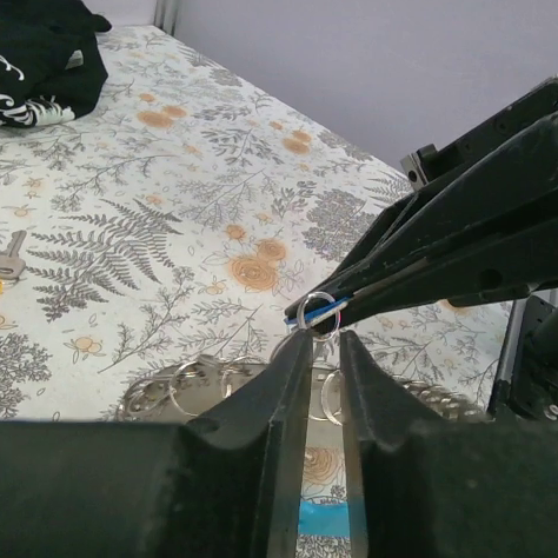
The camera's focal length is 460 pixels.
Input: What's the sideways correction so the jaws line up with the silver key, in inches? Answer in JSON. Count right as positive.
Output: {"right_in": -9}
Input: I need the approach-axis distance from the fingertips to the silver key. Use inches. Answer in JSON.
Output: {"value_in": 5}
